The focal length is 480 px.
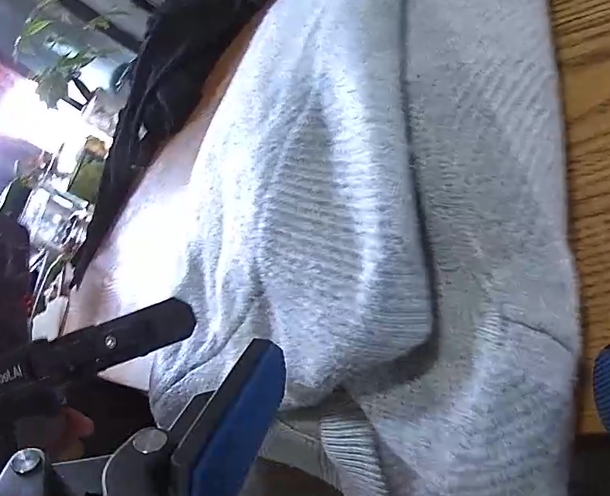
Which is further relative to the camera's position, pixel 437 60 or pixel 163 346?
pixel 163 346

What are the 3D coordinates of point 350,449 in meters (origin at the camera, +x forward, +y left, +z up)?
(0.171, -0.014, -0.077)

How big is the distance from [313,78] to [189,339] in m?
0.152

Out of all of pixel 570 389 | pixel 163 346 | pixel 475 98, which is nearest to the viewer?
pixel 570 389

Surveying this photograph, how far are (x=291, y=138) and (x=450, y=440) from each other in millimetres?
128

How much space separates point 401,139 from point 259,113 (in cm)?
10.4

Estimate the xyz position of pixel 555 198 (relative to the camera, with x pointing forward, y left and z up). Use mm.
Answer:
(125, -72, 14)

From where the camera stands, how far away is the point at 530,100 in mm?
141

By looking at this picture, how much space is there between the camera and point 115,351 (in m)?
0.217

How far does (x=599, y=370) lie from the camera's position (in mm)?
98

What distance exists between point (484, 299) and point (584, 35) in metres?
0.126

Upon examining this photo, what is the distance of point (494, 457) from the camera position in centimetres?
10.8

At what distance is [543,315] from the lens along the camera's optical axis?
0.370ft

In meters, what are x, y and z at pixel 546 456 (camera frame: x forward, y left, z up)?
(0.101, -0.057, -0.054)

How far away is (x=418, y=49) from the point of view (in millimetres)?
170

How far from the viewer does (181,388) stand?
0.250 m

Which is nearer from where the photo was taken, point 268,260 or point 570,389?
point 570,389

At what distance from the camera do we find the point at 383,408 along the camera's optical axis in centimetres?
14.8

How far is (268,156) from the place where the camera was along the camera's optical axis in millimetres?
201

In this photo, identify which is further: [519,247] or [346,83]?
[346,83]

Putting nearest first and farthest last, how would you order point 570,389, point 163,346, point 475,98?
point 570,389
point 475,98
point 163,346

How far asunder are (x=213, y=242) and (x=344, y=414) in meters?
0.118

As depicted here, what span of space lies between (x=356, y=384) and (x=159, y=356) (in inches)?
6.56
